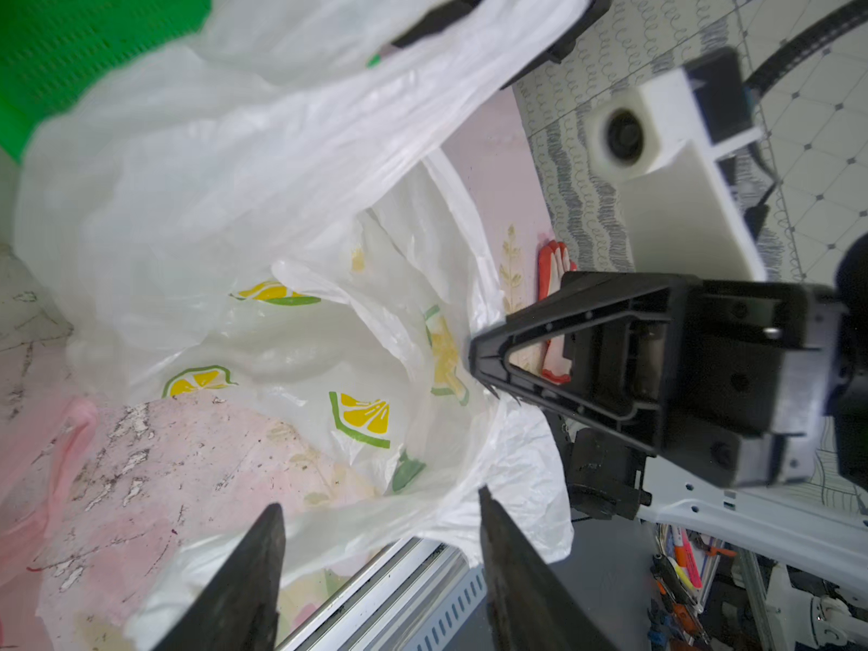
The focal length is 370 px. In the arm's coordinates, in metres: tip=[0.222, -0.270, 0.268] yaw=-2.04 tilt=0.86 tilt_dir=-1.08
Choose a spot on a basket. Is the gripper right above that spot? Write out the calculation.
Basket: at (16, 57)
Going straight down, the gripper lands at: (211, 438)
Offset right in the image ~ -0.151 m
Offset up in the image ~ 0.251 m
Image right, in the arm's axes = (cos(yaw), sin(yaw)) = (cos(-2.04), sin(-2.04)) = (-0.452, -0.892)
Image up, in the arm's axes = (-sin(yaw), cos(yaw)) = (0.892, -0.452)
Move = offset right * image right + offset up * image up = -0.151 * (-0.452, -0.892) + 0.251 * (0.892, -0.452) = (0.292, 0.021) m
Goal = tip + move = (0.222, -0.270) + (0.292, 0.021) = (0.514, -0.249) m
Length of the move = sqrt(0.292**2 + 0.021**2) = 0.293 m
Lined up (within 0.02 m)? 0.293 >= 0.02, so no
